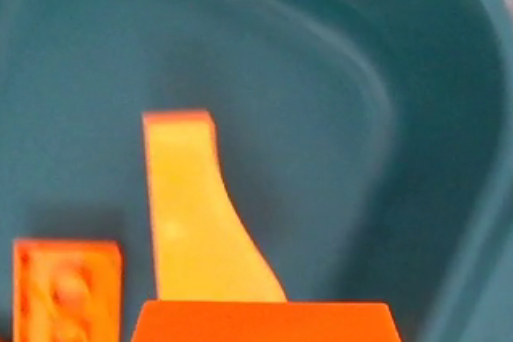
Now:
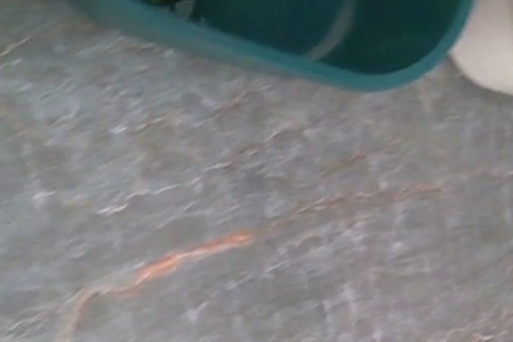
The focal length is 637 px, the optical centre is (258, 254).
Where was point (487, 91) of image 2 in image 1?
out of view
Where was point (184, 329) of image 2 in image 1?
out of view
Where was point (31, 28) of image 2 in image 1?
out of view
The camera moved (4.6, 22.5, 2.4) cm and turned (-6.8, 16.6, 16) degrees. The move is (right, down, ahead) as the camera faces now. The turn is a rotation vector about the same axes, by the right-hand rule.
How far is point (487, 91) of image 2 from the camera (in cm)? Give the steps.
In image 1: out of view, so can't triangulate
Estimated depth ~ 33.0 cm
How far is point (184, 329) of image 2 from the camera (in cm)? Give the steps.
In image 1: out of view, so can't triangulate
Estimated depth ~ 27.0 cm
